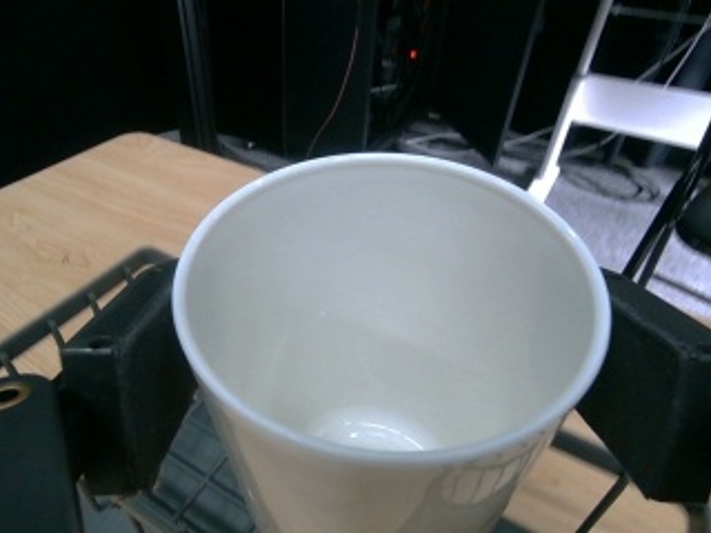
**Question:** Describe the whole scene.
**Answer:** A gripper with black fingers holds an empty white cup above a dark wire basket on a light wooden table. Behind the table are dark equipment or panels with a small red light, and cables lie on the grey floor. A white metal frame with a flat panel stands at the upper right.

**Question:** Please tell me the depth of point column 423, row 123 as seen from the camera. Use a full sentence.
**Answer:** The camera sees point column 423, row 123 at a depth of 207.4 centimeters.

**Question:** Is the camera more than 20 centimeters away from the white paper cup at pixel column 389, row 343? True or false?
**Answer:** false

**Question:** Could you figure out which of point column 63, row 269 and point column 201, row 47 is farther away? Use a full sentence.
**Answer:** Between point column 63, row 269 and point column 201, row 47, the more distant from the lens is point column 201, row 47.

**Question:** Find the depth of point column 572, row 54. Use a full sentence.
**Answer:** The depth at point column 572, row 54 is 170.9 centimeters.

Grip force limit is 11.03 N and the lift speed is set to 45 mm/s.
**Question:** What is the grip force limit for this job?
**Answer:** The grip force limit is 11.03 N.

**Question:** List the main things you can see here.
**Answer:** There is a white cup, black gripper fingers, a wire basket, a wooden table, cables on the floor and a white frame.

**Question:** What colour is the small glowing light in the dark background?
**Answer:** Red.

